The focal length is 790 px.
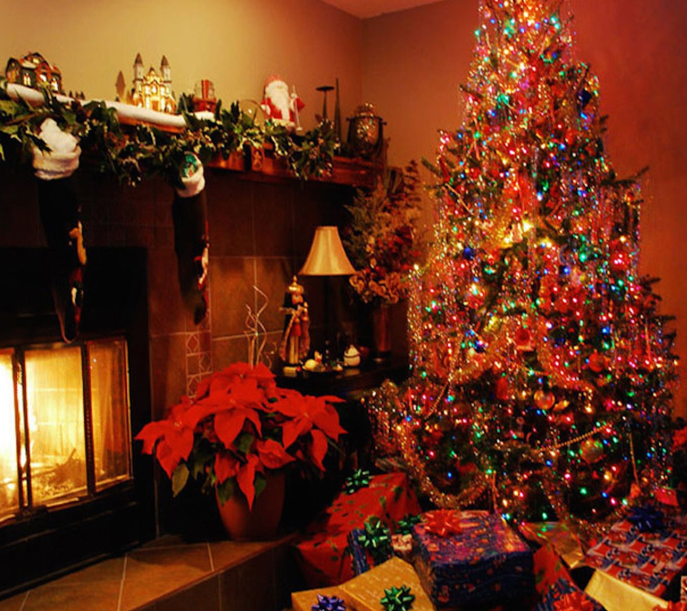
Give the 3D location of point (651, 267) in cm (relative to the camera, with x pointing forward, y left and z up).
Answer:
(364, -140, 17)

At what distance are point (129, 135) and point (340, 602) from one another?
164 cm

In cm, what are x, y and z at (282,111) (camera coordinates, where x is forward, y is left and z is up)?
(348, 27, 86)

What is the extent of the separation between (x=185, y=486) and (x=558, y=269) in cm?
156

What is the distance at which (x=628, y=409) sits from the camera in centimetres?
277

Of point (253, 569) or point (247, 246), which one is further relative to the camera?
point (247, 246)

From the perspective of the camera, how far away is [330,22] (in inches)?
160

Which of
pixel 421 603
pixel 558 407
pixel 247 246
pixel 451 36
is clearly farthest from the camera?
pixel 451 36

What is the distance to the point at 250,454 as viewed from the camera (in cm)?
266

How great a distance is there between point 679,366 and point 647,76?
131cm

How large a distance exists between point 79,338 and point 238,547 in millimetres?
917

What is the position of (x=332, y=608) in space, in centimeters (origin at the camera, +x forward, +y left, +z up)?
(244, 4, -94)

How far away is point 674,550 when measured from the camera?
2.46 meters

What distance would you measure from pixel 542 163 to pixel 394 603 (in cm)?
162

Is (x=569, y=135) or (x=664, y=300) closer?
(x=569, y=135)

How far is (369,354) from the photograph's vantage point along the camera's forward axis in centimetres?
387

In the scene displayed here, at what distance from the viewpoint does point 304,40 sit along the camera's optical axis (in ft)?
12.7

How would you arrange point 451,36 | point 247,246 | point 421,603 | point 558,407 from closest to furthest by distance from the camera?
point 421,603
point 558,407
point 247,246
point 451,36

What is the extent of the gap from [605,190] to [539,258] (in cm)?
40

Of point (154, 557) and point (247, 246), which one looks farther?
point (247, 246)

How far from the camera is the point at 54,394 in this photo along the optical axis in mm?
2620

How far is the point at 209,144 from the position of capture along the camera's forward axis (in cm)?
272

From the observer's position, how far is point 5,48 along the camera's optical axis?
246 centimetres
